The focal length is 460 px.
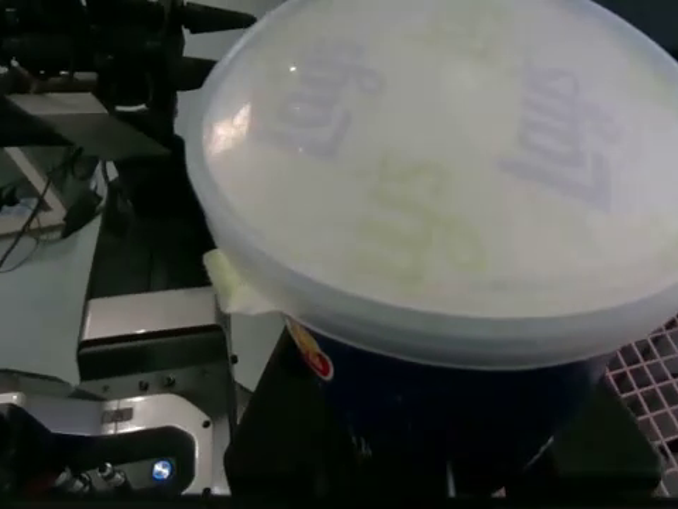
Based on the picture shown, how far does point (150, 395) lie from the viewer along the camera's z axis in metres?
0.454

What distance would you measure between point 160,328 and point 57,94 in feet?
0.785

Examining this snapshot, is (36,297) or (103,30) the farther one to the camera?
(36,297)

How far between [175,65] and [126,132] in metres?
0.085

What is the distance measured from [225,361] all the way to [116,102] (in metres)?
0.269

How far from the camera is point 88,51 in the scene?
437 mm

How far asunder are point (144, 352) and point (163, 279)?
8.1 centimetres

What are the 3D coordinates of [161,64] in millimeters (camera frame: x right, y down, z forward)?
(-162, -175, 441)

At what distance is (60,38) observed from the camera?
0.436 m

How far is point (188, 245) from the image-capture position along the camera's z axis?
541 millimetres

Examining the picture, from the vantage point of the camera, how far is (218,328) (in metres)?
0.482

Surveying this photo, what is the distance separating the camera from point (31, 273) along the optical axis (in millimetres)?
1378

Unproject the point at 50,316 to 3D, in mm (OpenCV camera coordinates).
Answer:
(-750, 161, 1278)

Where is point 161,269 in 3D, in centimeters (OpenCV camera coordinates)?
(-19.0, 1.6, 52.0)

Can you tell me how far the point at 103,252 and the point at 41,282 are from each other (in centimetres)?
99.6

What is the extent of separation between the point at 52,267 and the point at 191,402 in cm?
114.3

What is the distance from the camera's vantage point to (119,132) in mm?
478

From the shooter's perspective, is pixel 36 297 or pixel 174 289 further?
pixel 36 297

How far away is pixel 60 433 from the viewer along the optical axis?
1.358 ft

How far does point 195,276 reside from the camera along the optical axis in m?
0.516

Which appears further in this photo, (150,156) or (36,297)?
(36,297)
